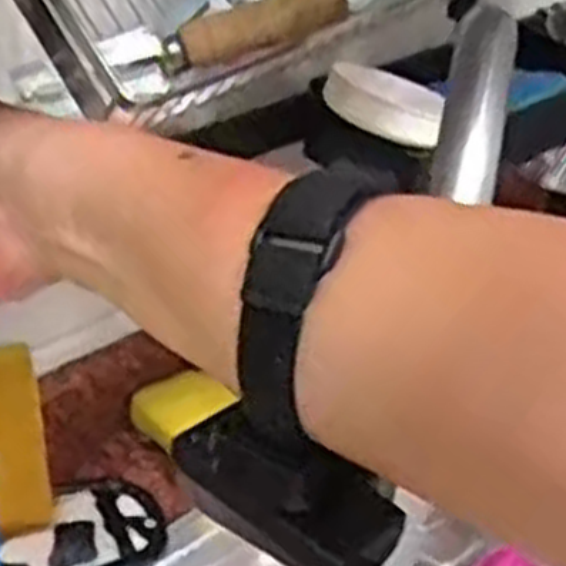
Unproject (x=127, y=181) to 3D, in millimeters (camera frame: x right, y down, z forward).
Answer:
(-47, -31, 342)

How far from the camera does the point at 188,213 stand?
323 mm

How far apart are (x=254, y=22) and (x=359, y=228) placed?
0.844 ft

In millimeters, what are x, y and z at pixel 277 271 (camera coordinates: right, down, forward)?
(-2, -3, 300)

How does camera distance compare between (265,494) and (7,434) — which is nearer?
(265,494)

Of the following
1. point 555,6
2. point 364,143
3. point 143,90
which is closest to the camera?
point 143,90

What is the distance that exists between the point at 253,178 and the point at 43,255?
0.080 m

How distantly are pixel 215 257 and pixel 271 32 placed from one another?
0.792ft

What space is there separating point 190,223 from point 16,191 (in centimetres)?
7.1

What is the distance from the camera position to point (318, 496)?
0.328m

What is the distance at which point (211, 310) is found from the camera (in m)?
0.316

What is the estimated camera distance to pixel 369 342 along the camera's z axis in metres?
0.273

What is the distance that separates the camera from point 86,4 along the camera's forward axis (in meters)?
0.563

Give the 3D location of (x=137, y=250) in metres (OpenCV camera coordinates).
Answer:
(-0.043, -0.010, 0.335)

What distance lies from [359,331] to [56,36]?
302mm

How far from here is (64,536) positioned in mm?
651

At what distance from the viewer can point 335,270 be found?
289mm

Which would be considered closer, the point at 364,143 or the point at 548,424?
the point at 548,424

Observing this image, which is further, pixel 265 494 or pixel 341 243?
pixel 265 494

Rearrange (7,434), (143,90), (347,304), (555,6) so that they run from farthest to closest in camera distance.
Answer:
(555,6), (7,434), (143,90), (347,304)

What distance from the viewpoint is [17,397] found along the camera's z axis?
642 mm

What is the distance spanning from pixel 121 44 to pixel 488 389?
341 mm

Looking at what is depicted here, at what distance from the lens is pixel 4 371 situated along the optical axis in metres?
0.639
